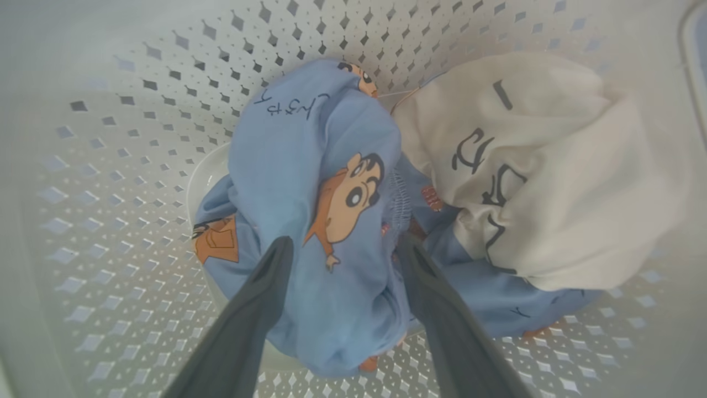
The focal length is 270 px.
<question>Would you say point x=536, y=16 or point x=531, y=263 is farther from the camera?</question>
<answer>point x=536, y=16</answer>
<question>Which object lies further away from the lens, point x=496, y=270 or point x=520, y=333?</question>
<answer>point x=520, y=333</answer>
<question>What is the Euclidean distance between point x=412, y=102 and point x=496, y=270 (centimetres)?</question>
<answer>approximately 12.3 cm</answer>
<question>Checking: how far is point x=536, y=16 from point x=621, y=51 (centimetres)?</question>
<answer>approximately 4.4 cm</answer>
